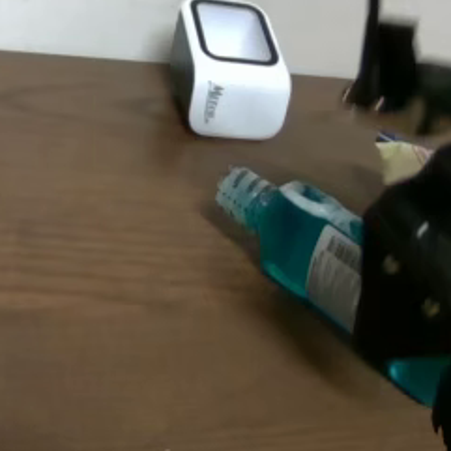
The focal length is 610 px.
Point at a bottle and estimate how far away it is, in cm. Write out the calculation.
Location: (304, 227)
Edge pixels: (271, 277), (328, 196)
Size in the image = sqrt((328 - 271)**2 + (277 - 196)**2) = 99 px
True size ~ 5.9 cm
Depth = focal length * true size / size in the image = 610 * 5.9 / 99 = 36.4 cm
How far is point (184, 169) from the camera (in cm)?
47.8
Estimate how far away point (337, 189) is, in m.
0.497
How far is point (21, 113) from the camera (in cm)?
50.6
